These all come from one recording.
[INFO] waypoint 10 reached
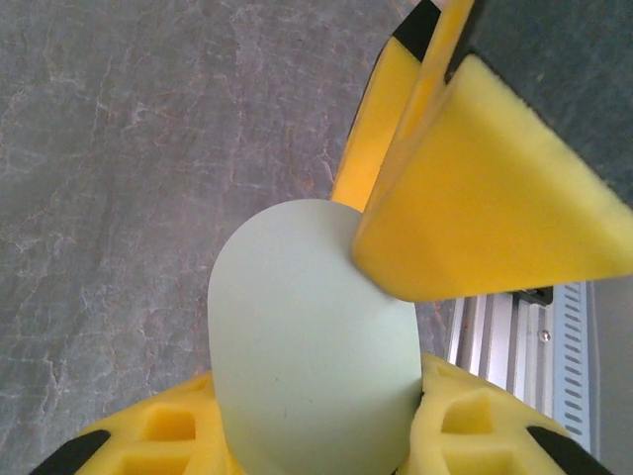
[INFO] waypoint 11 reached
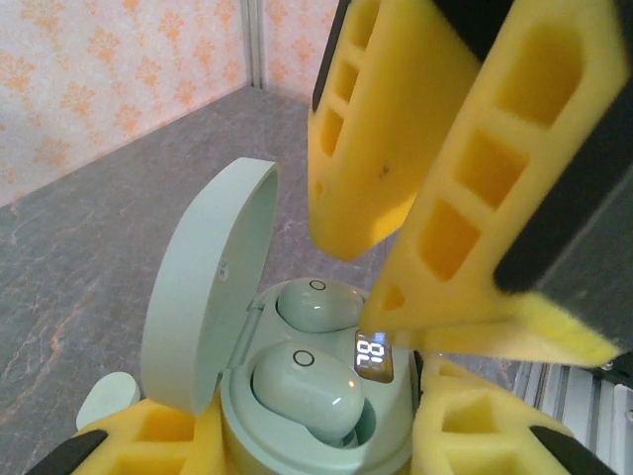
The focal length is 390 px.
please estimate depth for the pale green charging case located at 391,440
Somewhere near 0.067 m.
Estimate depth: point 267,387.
0.069 m from the camera.
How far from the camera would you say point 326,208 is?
That's 0.092 m.
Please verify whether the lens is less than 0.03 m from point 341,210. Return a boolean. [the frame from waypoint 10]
False
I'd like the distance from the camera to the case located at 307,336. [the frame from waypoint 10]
The depth is 0.073 m.
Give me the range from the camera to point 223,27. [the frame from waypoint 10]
0.412 m from the camera.
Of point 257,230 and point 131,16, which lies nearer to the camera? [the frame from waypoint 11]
Point 257,230 is nearer the lens.
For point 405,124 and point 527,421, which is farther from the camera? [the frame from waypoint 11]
Point 405,124 sits farther back.
